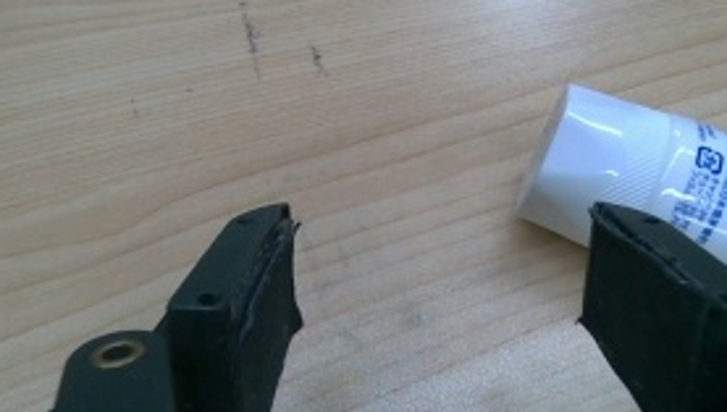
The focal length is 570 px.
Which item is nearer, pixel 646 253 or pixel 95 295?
pixel 646 253

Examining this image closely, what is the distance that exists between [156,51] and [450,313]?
14.1 centimetres

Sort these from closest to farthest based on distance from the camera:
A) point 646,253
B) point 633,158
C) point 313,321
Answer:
point 646,253
point 633,158
point 313,321

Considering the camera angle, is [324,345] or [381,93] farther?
[381,93]

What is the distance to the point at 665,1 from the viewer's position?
0.213 m

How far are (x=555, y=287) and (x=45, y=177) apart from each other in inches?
6.12

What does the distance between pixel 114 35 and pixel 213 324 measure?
17.8 cm

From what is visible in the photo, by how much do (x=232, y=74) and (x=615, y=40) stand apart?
0.137 meters

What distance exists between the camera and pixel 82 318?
15.3cm

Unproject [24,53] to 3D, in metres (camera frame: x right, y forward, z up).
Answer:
(-0.122, 0.209, 0.055)

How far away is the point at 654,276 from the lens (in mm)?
78

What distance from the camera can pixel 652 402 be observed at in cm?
7.9

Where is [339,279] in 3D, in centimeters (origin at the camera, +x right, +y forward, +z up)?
(-0.6, 15.6, -2.0)

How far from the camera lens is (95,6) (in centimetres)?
22.2

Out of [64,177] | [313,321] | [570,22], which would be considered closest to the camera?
[313,321]

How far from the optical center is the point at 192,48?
207 millimetres

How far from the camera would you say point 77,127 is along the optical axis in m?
0.189

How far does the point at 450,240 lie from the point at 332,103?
0.207ft

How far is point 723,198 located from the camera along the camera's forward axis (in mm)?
124

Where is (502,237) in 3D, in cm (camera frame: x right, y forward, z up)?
(4.0, 16.1, -0.9)

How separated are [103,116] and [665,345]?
17.8 cm

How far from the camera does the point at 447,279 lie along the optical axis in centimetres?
15.4
